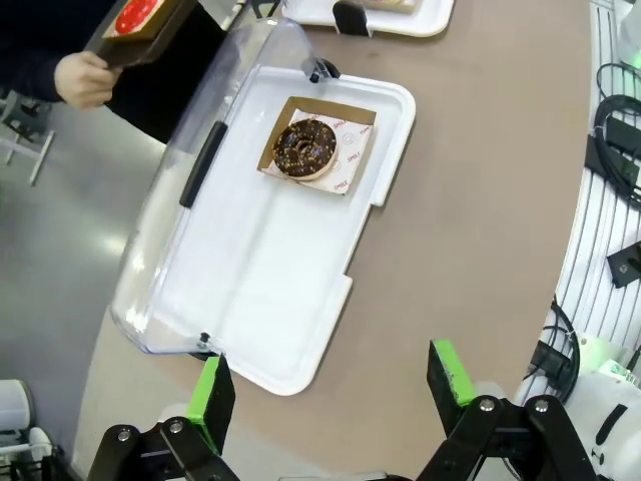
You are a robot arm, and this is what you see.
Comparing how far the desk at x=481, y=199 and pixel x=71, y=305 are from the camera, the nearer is the desk at x=481, y=199.
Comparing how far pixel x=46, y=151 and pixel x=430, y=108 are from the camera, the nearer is pixel x=430, y=108.
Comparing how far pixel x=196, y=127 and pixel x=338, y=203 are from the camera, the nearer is pixel x=196, y=127.
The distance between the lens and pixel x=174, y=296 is 55 cm.
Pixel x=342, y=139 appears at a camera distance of 51 cm.
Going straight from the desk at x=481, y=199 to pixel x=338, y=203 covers 19 cm.
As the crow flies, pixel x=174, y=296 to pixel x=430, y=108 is 49 cm.
